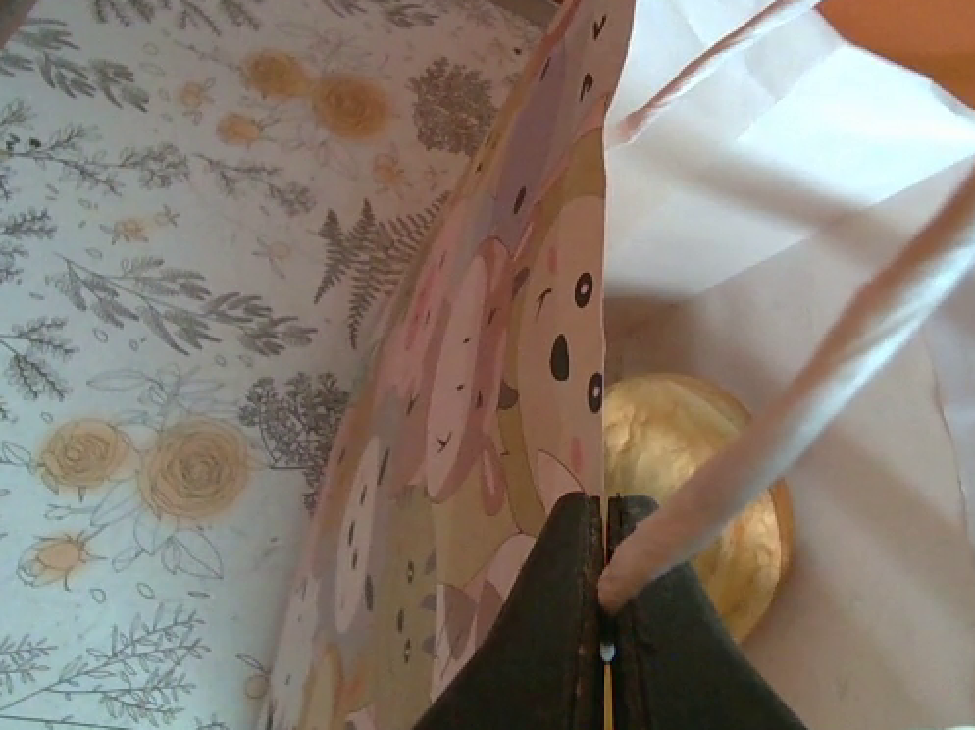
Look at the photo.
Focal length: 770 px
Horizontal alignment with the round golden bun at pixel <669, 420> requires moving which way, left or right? Hmm, right.
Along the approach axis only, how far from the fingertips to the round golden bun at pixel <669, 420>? Approximately 0.114 meters.
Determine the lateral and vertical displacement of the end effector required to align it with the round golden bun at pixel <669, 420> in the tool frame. Go 0.021 meters right and 0.071 meters down.
